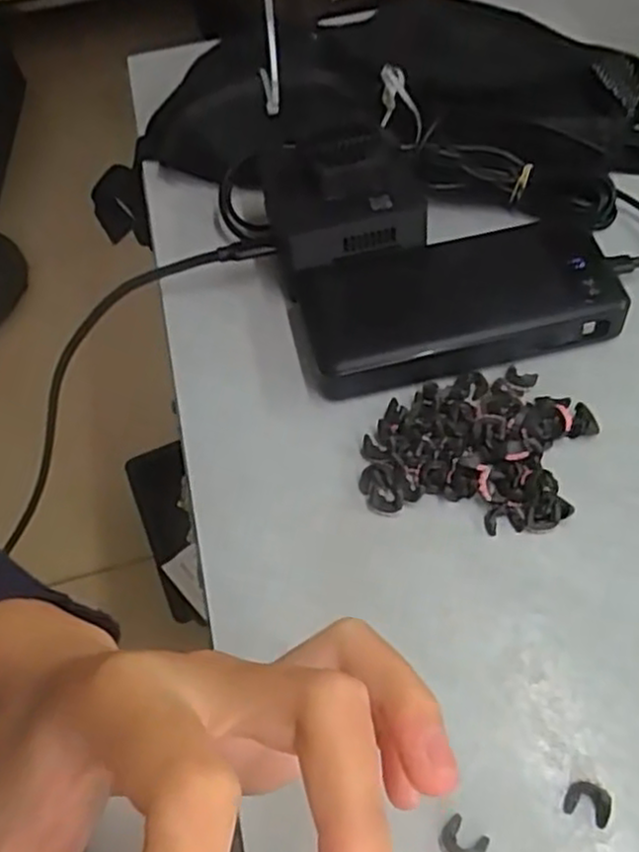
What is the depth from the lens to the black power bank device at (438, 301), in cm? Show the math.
Edges: (295, 341), (613, 271)
True size across the line of sight ≈ 16.7 cm
Size in the image = √((613 − 295)² + (341 − 271)²) = 326 px
Focal length ≈ 730 px
Distance from the camera = focal length × true size / size in the image = 730 × 16.7 / 326 = 37.4 cm
